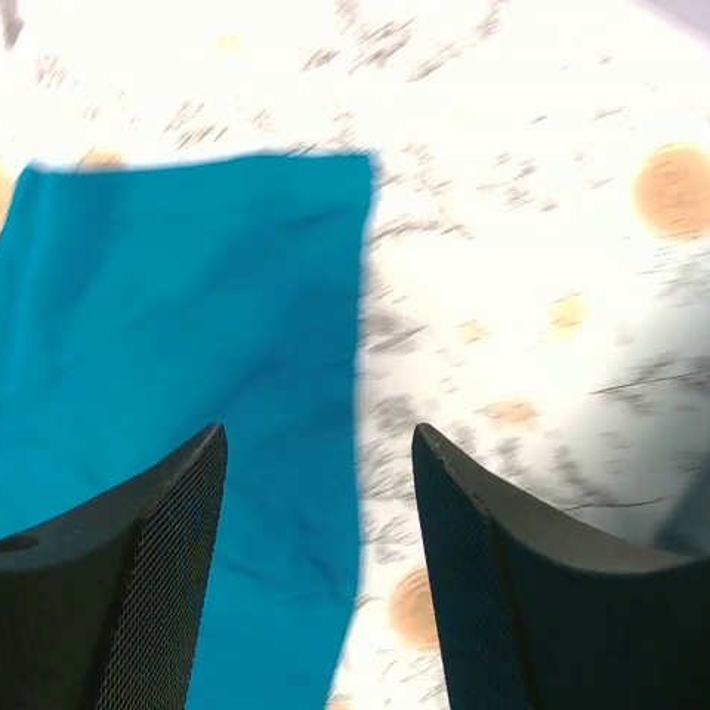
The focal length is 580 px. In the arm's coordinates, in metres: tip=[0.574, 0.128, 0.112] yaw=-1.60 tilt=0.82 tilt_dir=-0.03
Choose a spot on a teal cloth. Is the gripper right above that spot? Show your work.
Teal cloth: at (147, 306)
Spot straight below the gripper: (321, 395)
Offset right in the picture ~ -0.073 m
Offset up in the picture ~ 0.037 m
Picture right, in the arm's axes = (cos(yaw), sin(yaw)) = (cos(-1.60), sin(-1.60)) = (-0.029, -1.000)
Picture up, in the arm's axes = (-sin(yaw), cos(yaw)) = (1.000, -0.029)
Move = offset right * picture right + offset up * picture up = -0.073 * (-0.029, -1.000) + 0.037 * (1.000, -0.029) = (0.039, 0.072) m
Target = tip + move = (0.574, 0.128) + (0.039, 0.072) = (0.613, 0.200) m
Distance to move = sqrt(0.039**2 + 0.072**2) = 0.082 m
Lined up (within 0.02 m)? 0.082 >= 0.02, so no
